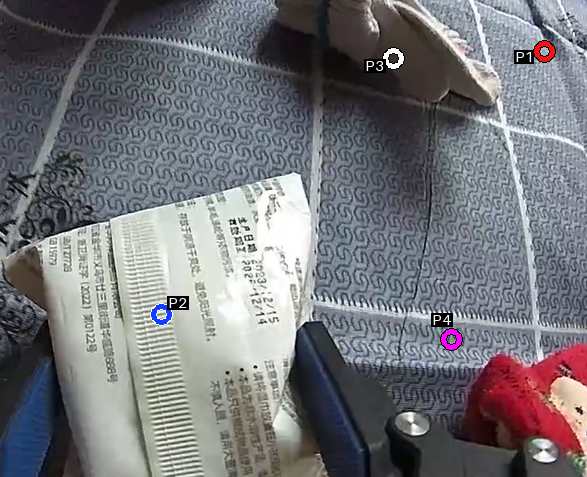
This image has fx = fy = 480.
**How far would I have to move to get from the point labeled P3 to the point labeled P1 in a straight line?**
~14.8 centimeters

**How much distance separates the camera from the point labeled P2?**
~10.3 centimeters

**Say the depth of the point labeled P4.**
~17.0 centimeters

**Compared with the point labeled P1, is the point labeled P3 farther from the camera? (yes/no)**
No

